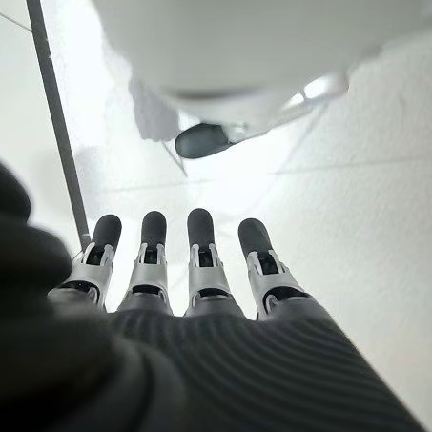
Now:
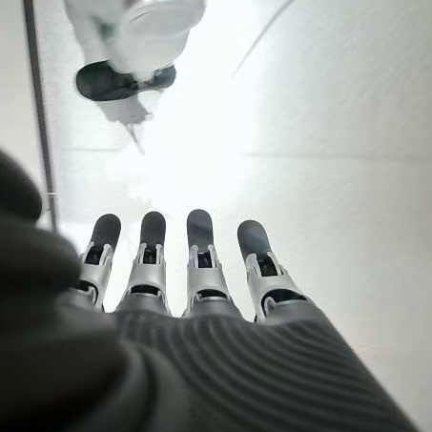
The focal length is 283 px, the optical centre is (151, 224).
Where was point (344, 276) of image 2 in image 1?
[403, 287]
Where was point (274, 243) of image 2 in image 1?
[315, 259]
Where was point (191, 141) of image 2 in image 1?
[211, 169]
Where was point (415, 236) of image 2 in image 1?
out of view
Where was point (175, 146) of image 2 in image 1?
[197, 175]
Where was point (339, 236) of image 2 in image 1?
[388, 244]
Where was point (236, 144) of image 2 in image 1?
[258, 165]
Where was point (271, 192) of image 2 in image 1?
[303, 207]
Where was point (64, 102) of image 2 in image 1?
[90, 151]
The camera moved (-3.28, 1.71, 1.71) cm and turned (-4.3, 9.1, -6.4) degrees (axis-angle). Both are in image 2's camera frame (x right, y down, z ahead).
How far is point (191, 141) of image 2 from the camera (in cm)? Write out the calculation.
Same point in image 1: (211, 169)
Lens distortion: small
Corrected for the turn = (211, 169) rotated by (4.3, -9.1, 6.4) degrees = (173, 153)
Disparity in x = 173 − 191 = -18 px
Pixels from centre = 173 − 151 = 22 px
Depth = (focal length × move right − pixels from centre × move ahead) / disparity = (283 × (-3.28) − 22 × 1.71) / (-18) = (-928.24 − 37.62) / (-18) = -965.86 / (-18) = 53.7 cm
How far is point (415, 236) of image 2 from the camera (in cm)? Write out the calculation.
Same point in image 1: out of view, so can't triangulate
Depth by eye ≈ 57.3 cm
